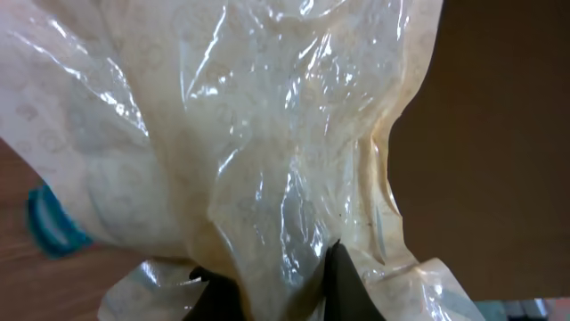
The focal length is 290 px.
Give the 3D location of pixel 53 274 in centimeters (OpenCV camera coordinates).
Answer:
(-25.5, 12.4, 31.4)

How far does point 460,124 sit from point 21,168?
0.696 metres

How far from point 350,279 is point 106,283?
0.379 m

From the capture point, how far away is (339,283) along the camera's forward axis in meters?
0.072

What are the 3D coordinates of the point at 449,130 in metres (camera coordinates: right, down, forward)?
(0.321, -0.060, 0.563)

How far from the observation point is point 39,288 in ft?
0.995

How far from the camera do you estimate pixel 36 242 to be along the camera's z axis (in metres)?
0.313

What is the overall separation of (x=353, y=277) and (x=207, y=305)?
0.035 meters

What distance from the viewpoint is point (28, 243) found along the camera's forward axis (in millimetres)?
308

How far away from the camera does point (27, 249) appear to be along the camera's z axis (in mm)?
306

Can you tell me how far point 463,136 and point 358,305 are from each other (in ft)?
2.009

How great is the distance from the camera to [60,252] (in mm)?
324

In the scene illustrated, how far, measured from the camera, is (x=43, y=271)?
309 millimetres

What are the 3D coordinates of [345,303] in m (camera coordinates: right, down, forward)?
(0.013, 0.031, 0.063)

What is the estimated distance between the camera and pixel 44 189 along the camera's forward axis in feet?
1.083

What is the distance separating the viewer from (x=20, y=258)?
30.0cm
